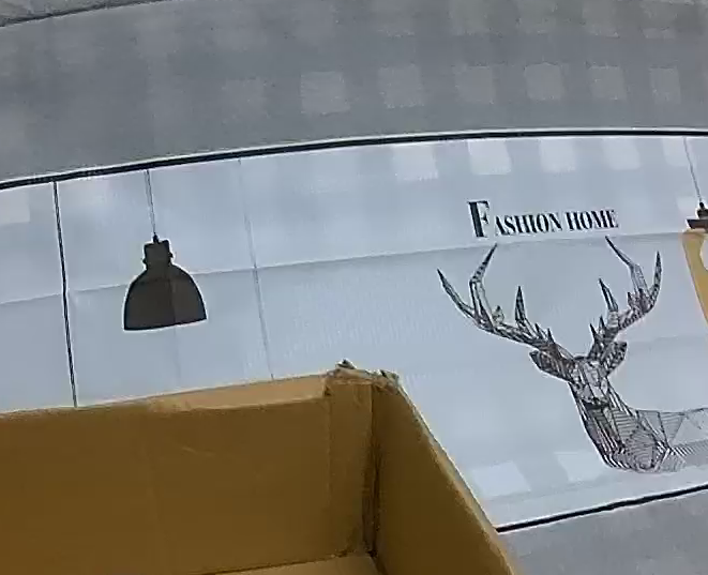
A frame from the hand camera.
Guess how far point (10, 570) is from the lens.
about 356 millimetres

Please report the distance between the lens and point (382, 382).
about 353 millimetres

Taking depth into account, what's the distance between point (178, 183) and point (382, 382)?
about 281 millimetres

